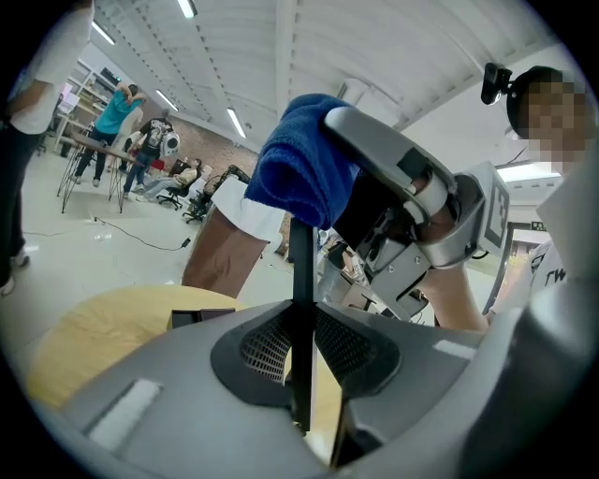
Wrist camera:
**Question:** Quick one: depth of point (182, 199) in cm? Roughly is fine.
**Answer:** 288 centimetres.

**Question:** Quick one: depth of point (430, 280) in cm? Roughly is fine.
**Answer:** 11 centimetres.

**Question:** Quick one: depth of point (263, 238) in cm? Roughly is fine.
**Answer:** 85 centimetres.

